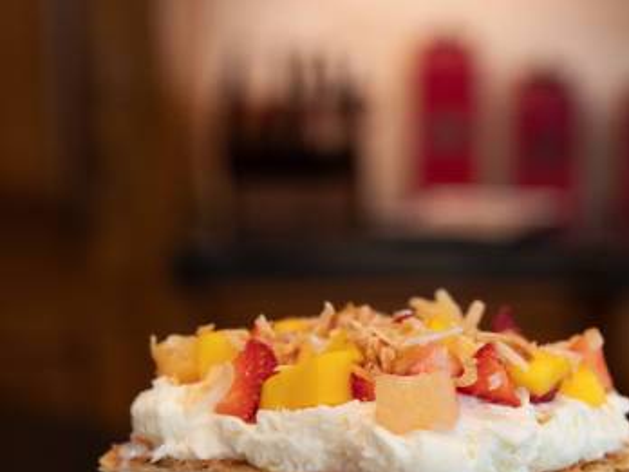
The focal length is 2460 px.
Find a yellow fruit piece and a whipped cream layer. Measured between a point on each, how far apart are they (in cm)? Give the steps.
Yellow fruit piece: pixel (311, 382), depth ≈ 62.4 cm
Whipped cream layer: pixel (385, 453), depth ≈ 60.1 cm
Difference in the image plane ≈ 2.5 cm
Depth difference = 62.4 − 60.1 = 2.3 cm
Distance = √(difference in the image plane² + depth difference²) = √(2.5² + 2.3²) = 3.4 cm
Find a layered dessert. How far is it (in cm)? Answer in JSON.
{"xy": [356, 454], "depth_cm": 60.9}
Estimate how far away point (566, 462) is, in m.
0.638
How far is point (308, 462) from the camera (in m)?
0.620
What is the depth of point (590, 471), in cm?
64.5
